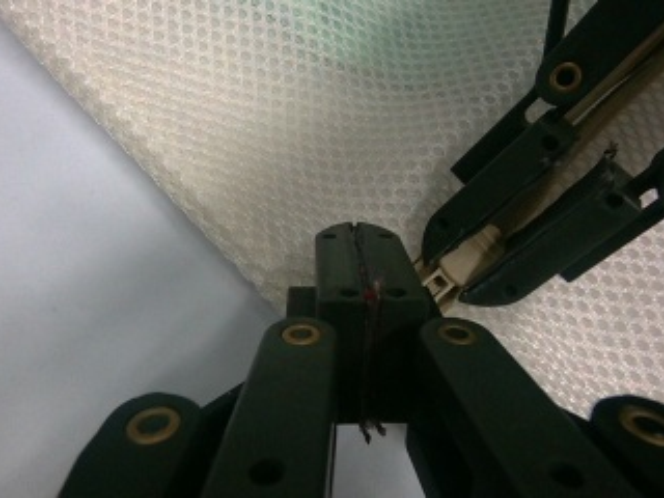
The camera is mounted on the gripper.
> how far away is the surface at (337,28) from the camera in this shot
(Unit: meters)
0.142 m
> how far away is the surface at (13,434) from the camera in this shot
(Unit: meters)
0.095 m
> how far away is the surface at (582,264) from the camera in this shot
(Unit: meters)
0.105 m
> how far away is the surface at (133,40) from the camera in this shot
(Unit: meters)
0.129 m
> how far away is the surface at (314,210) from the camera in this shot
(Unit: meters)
0.123 m
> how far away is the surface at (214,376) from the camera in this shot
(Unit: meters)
0.106 m
